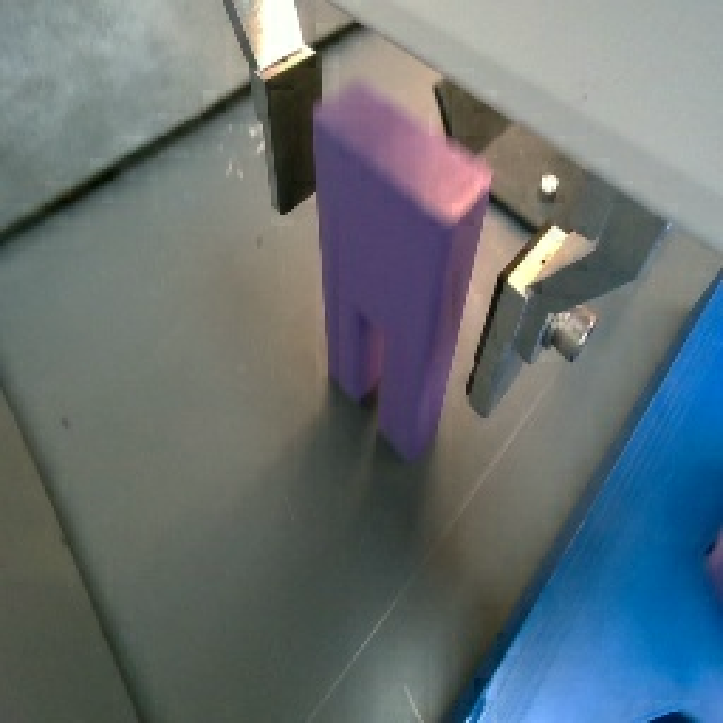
Tell me which of pixel [667, 410] and pixel [532, 574] is more distant from the lens.
=> pixel [532, 574]
Estimate depth: pixel [405, 461]. [cm] Roughly is fine. Don't use digits.
=> nineteen centimetres
i need the depth for pixel [86, 303]
[cm] Roughly is fine. Don't use digits.
=> twenty-three centimetres
Next: pixel [543, 532] or pixel [430, 114], which is closer to the camera?
=> pixel [543, 532]
